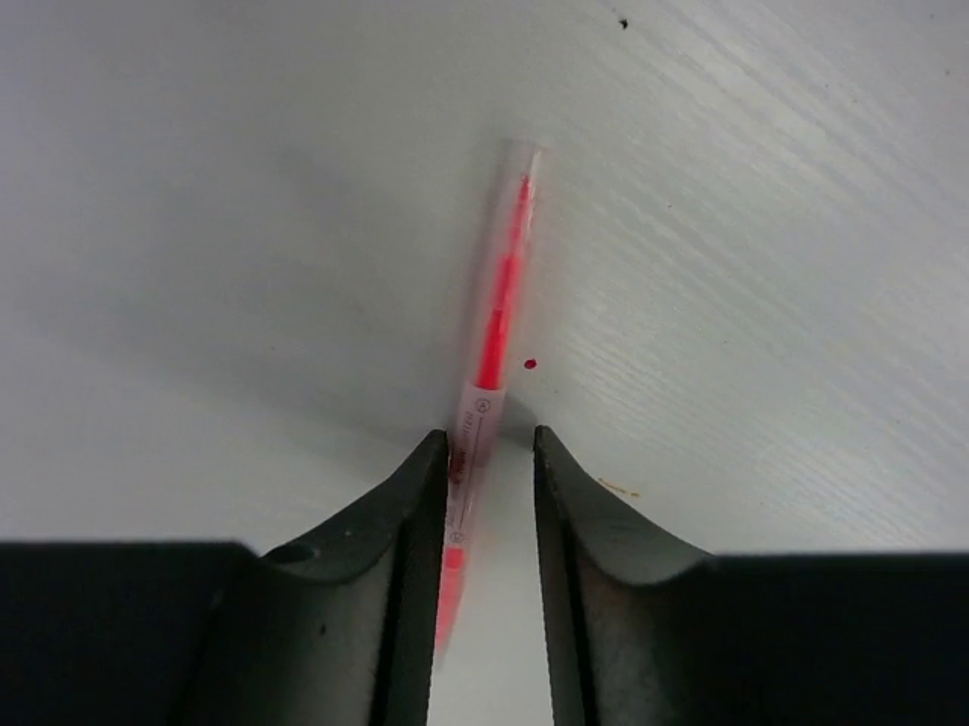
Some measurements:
How far away along the pointing direction is the red pen located at column 482, row 397 from the gripper fingertips? Measure in centimetres. Tell me briefly. Roughly 0.6 cm.
Compute the lateral displacement of the red pen located at column 482, row 397 from the center of the fingertips. Measure in centimetres. Tell me briefly. That's 0.1 cm to the left.
